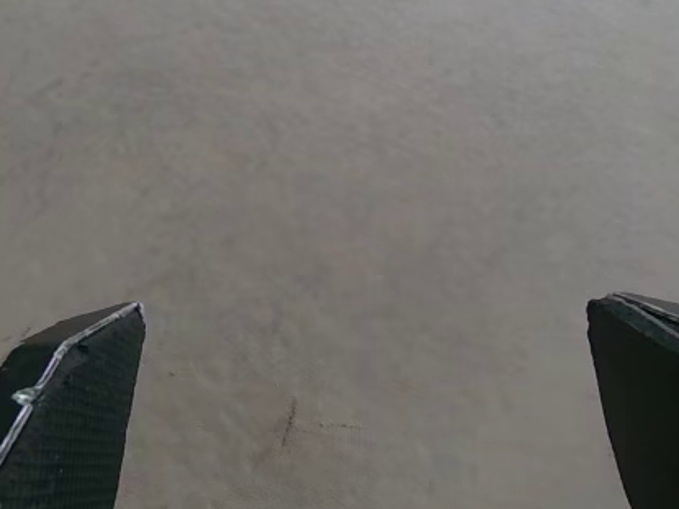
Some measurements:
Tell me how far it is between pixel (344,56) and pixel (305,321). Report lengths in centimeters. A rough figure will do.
~9 centimeters
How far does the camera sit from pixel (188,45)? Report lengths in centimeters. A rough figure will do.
~19 centimeters
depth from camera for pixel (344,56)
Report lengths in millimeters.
~200 millimeters
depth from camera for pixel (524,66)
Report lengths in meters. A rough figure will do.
~0.21 meters
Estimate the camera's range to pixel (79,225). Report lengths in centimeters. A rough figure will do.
~16 centimeters
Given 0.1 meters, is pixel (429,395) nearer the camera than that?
No
